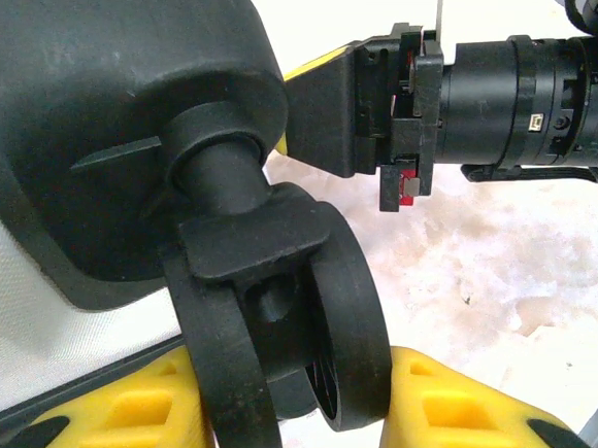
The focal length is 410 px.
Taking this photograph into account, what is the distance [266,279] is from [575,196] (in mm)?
398

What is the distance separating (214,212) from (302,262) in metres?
0.02

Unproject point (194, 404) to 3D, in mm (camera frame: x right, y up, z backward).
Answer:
(-18, -31, -69)

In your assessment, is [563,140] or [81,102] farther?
[563,140]

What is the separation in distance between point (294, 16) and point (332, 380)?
1.350 feet

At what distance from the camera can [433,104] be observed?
156mm

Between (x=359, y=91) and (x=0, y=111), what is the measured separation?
15.0 cm

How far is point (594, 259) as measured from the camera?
347mm

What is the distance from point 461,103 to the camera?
0.18 meters

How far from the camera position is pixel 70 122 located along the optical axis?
7.5 centimetres

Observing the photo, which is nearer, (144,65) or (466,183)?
(144,65)

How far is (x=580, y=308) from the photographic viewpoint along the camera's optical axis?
32.4 centimetres

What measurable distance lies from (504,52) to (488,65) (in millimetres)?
10

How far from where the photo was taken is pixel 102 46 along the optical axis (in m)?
0.07

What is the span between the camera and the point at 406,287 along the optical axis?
305 millimetres

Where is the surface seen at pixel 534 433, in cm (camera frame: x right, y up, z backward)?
(3.5, -3.2, -6.1)

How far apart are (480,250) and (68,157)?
1.047ft

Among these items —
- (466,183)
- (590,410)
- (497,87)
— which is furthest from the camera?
(466,183)

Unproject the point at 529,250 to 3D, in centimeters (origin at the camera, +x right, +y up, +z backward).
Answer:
(19.2, -2.2, -33.9)

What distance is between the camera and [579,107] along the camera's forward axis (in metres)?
0.17

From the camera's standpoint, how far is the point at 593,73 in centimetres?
16.3

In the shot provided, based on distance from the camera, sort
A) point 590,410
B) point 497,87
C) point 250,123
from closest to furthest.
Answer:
point 250,123 < point 497,87 < point 590,410

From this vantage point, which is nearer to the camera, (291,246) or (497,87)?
(291,246)
